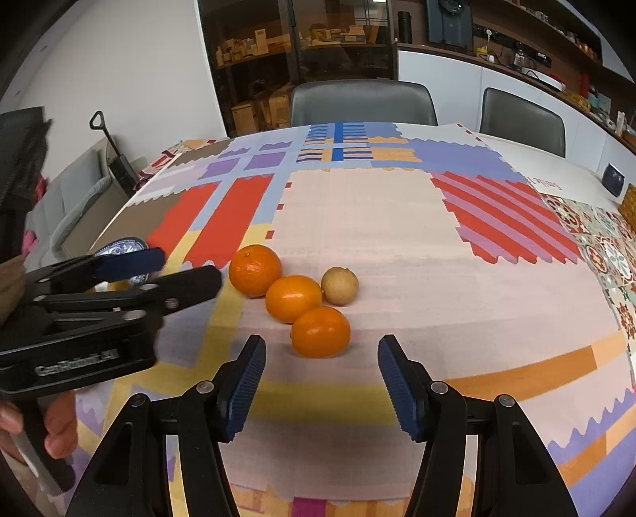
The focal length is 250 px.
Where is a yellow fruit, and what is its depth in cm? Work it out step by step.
Location: (338, 282)
Endpoints: (320, 286), (358, 286)
Span in the image = 358 − 320 = 38 px
Actual span ≈ 2.5 cm
Depth = focal length × actual span / span in the image = 250 × 2.5 / 38 = 16.4 cm
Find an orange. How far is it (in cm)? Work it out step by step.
Location: (321, 333)
Endpoints: (291, 338), (350, 326)
Span in the image = √((350 − 291)² + (338 − 326)²) = 60 px
Actual span ≈ 3.5 cm
Depth = focal length × actual span / span in the image = 250 × 3.5 / 60 = 14.6 cm
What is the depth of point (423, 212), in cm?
23.7
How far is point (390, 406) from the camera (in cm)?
12.4
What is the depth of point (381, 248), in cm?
20.6
